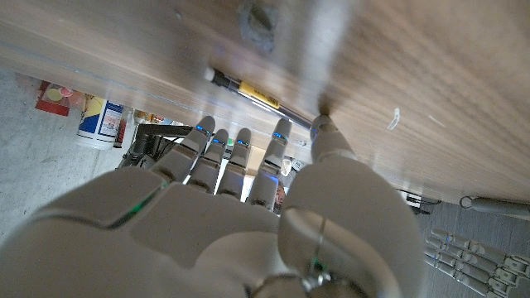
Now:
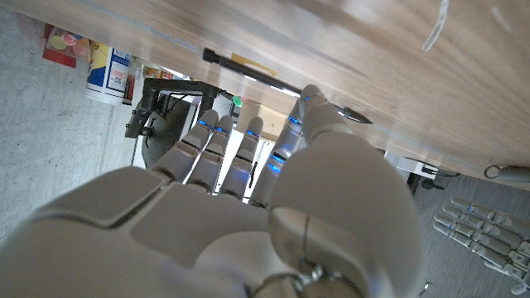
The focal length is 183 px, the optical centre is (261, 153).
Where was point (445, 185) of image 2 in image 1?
[430, 210]
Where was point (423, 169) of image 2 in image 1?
[407, 198]
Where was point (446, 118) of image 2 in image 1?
[417, 165]
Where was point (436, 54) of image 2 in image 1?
[398, 131]
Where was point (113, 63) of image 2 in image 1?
[107, 110]
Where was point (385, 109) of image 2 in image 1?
[365, 156]
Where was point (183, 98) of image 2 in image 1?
[175, 140]
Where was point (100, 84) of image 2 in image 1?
[92, 131]
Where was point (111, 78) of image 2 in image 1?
[104, 124]
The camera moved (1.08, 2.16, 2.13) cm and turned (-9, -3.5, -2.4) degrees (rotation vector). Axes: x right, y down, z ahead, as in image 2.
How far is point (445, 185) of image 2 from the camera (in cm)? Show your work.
Same point in image 1: (430, 210)
Lens distortion: small
Corrected for the turn = (430, 210) rotated by (9, 3.5, 2.4) degrees = (442, 189)
Disparity in y = 189 - 185 = 4 px, too small to triangulate
Depth by eye ~ 162.4 cm
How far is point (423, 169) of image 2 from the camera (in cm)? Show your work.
Same point in image 1: (407, 198)
Lens distortion: small
Corrected for the turn = (407, 198) rotated by (9, 3.5, 2.4) degrees = (420, 176)
Disparity in y = 176 - 169 = 7 px, too small to triangulate
Depth by eye ~ 71.0 cm
